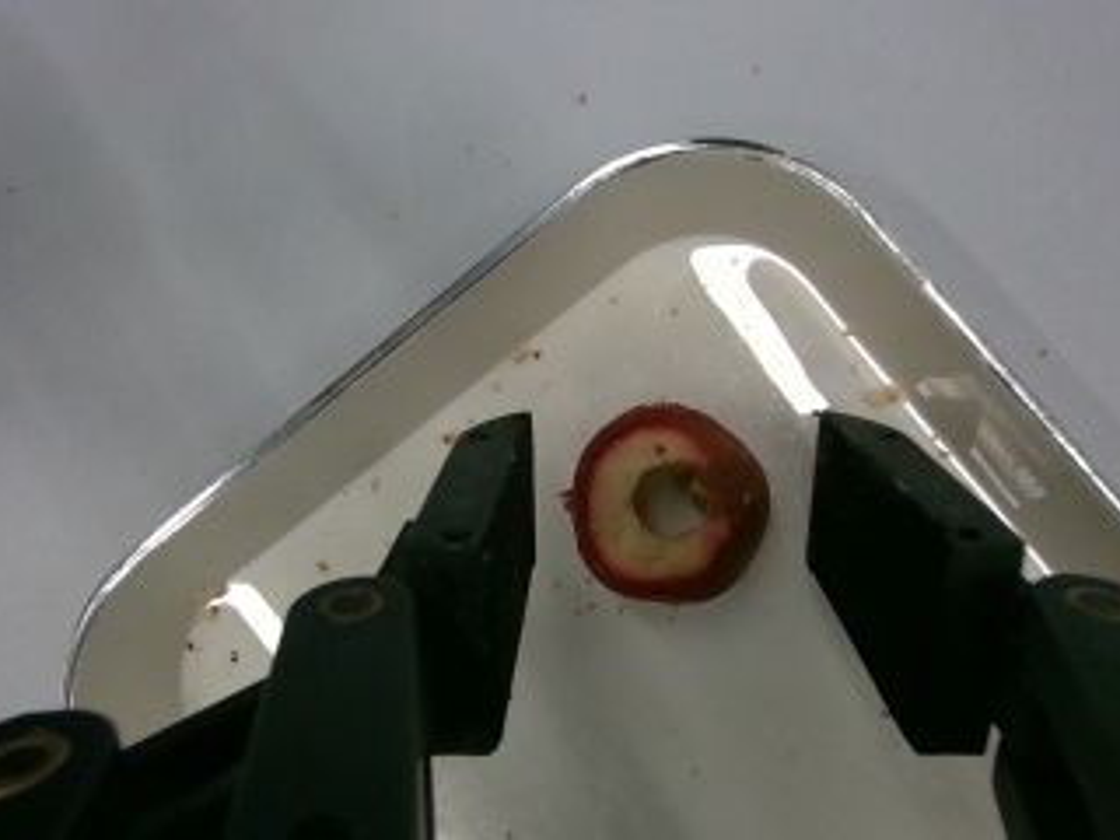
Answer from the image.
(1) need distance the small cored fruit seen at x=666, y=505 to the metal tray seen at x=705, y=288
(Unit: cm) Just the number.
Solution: 3.8
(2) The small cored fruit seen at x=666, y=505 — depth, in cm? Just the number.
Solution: 10.9
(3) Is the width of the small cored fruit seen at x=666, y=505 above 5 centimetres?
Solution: No
